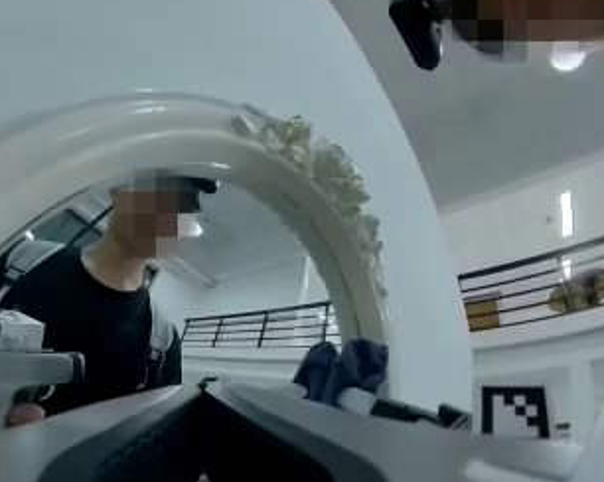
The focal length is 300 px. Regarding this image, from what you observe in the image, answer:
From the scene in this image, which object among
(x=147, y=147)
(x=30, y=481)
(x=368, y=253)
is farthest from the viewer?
(x=368, y=253)

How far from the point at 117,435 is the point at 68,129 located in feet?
0.49

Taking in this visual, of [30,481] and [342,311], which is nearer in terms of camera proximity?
[30,481]

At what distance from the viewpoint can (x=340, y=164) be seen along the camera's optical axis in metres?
0.35

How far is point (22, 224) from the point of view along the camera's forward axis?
10.2cm

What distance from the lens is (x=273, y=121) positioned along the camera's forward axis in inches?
11.01

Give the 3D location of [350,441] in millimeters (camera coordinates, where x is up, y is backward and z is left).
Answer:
(-50, -72, -15)

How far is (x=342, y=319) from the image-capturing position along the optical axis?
41.5 centimetres

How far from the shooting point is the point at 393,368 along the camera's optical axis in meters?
0.41

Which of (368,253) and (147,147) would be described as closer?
(147,147)

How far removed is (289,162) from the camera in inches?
11.89

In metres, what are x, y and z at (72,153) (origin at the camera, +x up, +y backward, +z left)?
(0.047, -0.119, 0.116)

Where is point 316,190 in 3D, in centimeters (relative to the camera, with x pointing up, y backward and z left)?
(5.6, -34.3, -1.8)

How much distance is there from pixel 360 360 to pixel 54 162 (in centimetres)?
32.7

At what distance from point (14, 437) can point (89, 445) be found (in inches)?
0.81

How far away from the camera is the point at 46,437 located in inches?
1.88

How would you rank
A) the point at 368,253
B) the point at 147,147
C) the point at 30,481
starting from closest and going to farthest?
the point at 30,481 → the point at 147,147 → the point at 368,253

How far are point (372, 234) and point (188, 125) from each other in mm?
275

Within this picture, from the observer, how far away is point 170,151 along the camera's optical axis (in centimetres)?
18.9

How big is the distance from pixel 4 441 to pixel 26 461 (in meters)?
0.01

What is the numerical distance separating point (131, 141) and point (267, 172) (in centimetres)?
15.9

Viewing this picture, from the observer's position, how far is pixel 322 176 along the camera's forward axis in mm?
341
